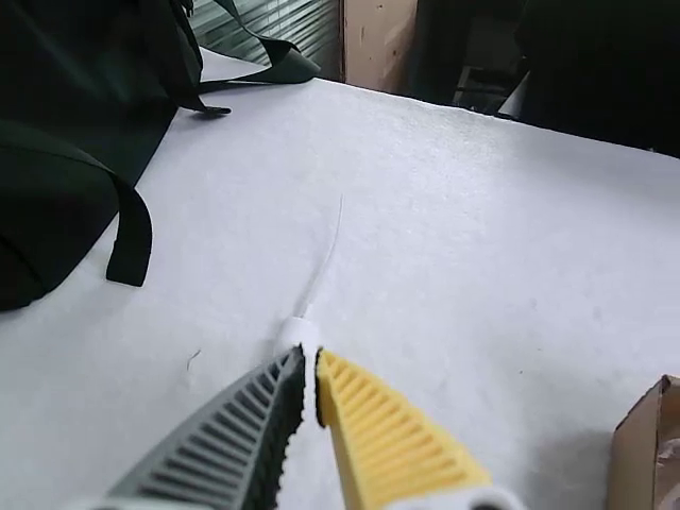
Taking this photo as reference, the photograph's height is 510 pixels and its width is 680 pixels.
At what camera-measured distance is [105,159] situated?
0.34 metres

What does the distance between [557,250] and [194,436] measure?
29.3cm

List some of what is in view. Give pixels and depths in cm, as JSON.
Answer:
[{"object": "box", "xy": [647, 447], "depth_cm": 18.9}]

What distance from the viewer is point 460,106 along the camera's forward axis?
1543mm

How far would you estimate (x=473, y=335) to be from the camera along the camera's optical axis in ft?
0.90

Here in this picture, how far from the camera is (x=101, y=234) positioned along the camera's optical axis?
318mm

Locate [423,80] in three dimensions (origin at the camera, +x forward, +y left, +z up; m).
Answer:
(1.395, -0.238, 0.508)

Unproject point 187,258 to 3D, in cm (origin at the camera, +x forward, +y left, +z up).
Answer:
(30.9, 9.9, -0.2)

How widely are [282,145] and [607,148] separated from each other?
0.28 metres

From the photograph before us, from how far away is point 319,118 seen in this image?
43.2cm

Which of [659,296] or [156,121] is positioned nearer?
[659,296]

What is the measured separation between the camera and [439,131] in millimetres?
422

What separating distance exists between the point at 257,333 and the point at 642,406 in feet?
0.62

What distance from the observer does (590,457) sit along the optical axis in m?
0.23

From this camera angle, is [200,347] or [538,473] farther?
[200,347]

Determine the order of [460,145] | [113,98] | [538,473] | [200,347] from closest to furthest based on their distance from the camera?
[538,473], [200,347], [113,98], [460,145]

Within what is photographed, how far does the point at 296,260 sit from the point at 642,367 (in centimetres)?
20.6

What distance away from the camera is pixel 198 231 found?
0.33 meters
